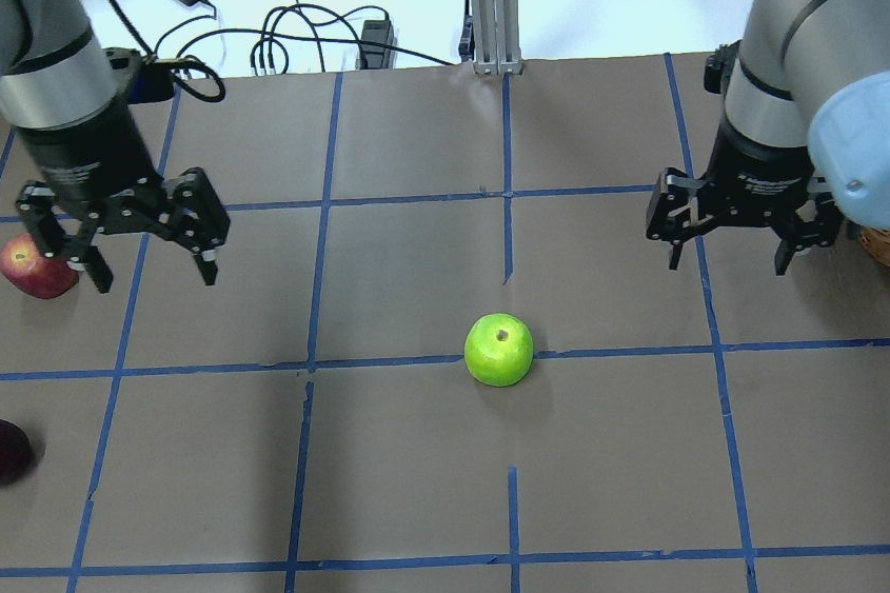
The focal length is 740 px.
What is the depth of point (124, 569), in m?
0.803
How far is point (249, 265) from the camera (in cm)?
95.6
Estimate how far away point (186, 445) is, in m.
0.861
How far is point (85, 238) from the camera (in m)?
0.579
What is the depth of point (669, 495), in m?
0.803
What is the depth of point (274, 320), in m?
0.920
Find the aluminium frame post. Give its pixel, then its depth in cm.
(494, 13), 97.4 cm
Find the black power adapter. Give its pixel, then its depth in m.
(380, 32), 1.195 m
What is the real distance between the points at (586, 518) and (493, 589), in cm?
12.5
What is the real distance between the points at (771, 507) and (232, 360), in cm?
65.0
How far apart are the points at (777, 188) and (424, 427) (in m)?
0.481
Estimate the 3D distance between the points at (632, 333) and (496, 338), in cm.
17.4
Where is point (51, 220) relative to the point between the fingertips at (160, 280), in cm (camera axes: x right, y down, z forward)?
-6.3, -4.1, -5.4
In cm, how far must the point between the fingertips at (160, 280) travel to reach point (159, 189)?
10.7
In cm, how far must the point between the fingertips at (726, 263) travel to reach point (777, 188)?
14.1
